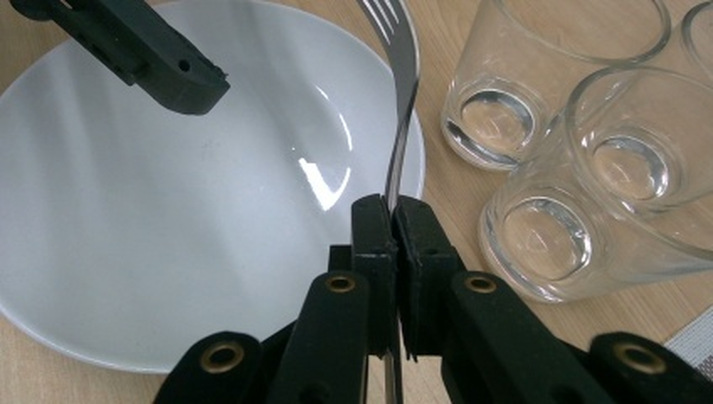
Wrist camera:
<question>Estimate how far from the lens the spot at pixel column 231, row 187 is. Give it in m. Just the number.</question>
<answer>0.179</answer>
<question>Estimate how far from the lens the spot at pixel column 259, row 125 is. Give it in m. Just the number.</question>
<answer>0.196</answer>
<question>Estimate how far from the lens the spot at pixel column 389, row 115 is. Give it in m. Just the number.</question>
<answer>0.191</answer>
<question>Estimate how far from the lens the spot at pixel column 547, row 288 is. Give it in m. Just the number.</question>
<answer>0.165</answer>
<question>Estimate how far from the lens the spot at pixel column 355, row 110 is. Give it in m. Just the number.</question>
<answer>0.200</answer>
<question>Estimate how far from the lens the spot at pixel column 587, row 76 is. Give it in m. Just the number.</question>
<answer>0.124</answer>
